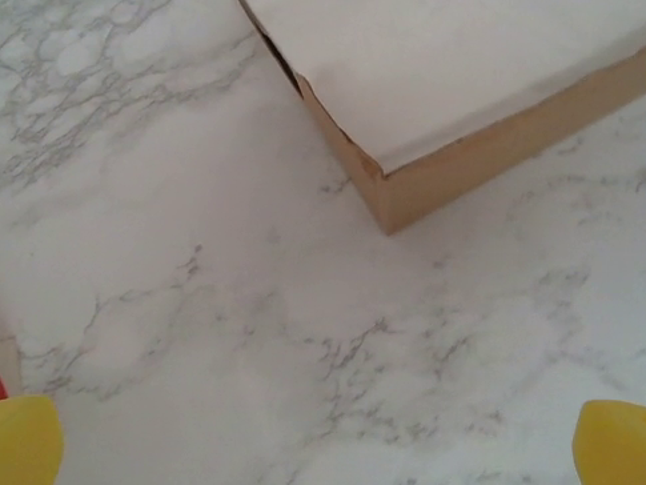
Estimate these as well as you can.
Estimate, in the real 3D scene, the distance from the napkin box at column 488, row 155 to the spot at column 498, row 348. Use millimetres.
77mm

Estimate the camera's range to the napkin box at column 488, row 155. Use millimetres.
204mm

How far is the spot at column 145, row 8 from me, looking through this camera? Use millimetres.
302mm

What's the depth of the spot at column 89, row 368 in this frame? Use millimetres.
237mm

